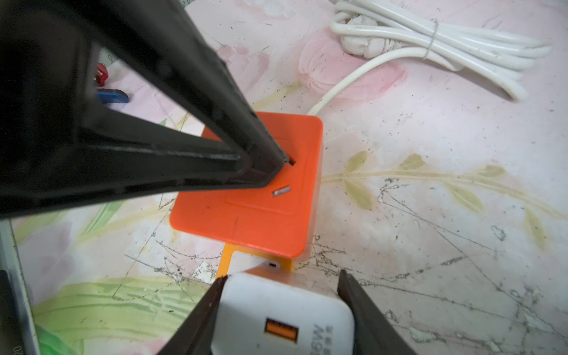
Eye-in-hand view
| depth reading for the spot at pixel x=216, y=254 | 167 mm |
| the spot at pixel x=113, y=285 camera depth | 171 mm |
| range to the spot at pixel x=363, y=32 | 197 mm |
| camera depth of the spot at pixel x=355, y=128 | 188 mm |
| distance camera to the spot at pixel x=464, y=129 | 172 mm |
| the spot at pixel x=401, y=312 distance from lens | 137 mm |
